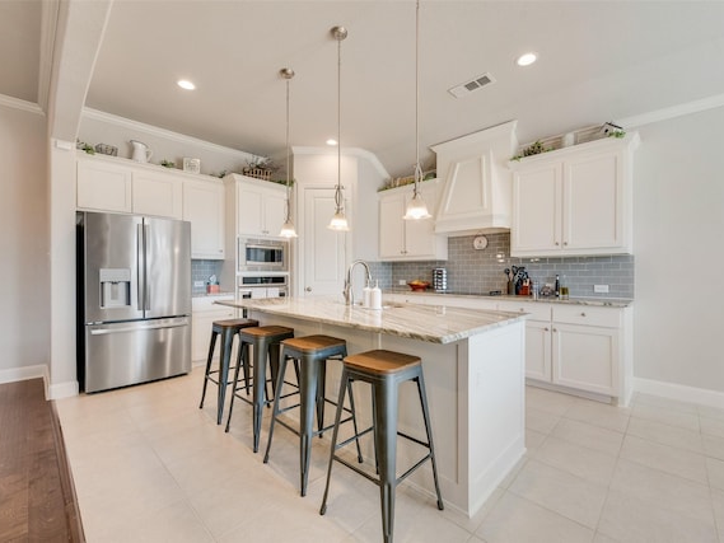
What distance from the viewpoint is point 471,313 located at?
2.15 m

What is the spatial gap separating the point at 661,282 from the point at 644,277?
13 centimetres

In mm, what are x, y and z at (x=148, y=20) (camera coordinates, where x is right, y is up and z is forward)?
(-1542, 1818, 2487)

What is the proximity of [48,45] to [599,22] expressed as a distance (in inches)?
165

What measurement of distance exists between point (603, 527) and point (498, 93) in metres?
3.49

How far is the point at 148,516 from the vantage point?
5.62ft

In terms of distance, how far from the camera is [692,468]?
1.97 meters

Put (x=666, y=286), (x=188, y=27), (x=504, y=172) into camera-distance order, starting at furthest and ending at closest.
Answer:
1. (x=504, y=172)
2. (x=666, y=286)
3. (x=188, y=27)

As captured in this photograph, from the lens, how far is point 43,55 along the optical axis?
294 cm

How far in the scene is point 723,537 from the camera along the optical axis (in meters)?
1.47

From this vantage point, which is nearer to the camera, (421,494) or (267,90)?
(421,494)

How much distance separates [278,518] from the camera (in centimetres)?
168

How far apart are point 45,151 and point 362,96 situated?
3.65 m

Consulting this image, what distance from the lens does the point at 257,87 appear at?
332cm

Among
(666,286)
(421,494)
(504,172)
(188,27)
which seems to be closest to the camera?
(421,494)

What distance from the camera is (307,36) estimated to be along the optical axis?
2.59 m

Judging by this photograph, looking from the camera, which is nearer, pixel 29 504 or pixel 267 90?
pixel 29 504

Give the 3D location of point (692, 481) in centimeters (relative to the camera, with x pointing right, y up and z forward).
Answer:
(192, -122, 185)

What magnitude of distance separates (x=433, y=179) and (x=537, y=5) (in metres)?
2.33

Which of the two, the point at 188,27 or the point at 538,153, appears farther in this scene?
the point at 538,153

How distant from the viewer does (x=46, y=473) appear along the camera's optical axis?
2114 mm

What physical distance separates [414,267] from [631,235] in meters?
2.73

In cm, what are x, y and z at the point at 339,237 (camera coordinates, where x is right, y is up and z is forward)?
(-31, 49, 481)
